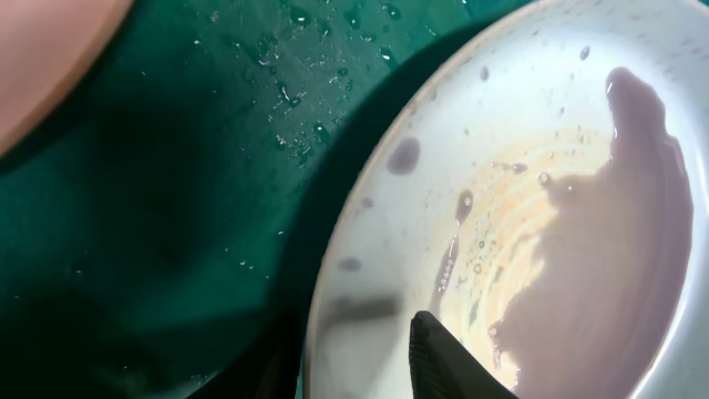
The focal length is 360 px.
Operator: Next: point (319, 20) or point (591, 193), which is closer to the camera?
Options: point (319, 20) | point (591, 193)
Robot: point (319, 20)
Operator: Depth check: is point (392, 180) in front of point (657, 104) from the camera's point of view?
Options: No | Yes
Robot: Yes
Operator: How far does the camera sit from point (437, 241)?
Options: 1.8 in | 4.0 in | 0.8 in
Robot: 4.0 in
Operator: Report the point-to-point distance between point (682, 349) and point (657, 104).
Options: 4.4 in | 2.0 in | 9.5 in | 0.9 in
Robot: 4.4 in
